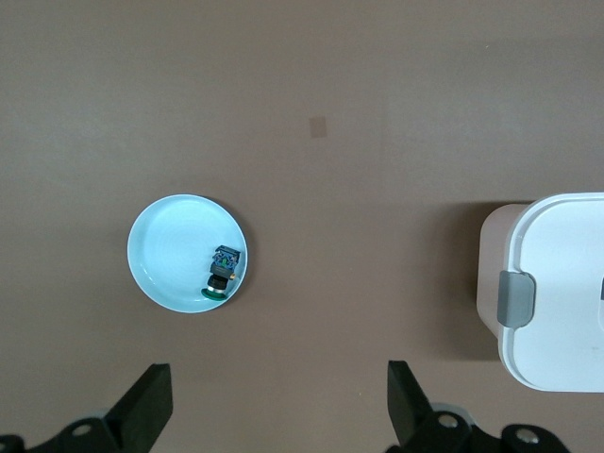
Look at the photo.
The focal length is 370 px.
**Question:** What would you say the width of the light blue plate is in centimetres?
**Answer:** roughly 18.3 cm

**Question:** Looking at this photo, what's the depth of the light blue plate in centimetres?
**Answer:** roughly 56.6 cm

